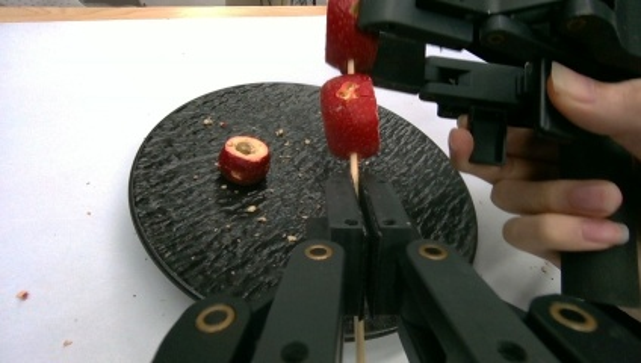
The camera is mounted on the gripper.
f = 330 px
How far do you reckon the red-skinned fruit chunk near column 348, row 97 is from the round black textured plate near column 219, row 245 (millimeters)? 104 millimeters.
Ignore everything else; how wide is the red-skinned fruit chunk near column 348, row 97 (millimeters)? 18 millimeters.
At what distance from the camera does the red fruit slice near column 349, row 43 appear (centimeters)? 12.0 centimeters.
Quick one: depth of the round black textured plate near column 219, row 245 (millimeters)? 163 millimeters.
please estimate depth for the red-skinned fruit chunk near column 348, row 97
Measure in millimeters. 100 millimeters.
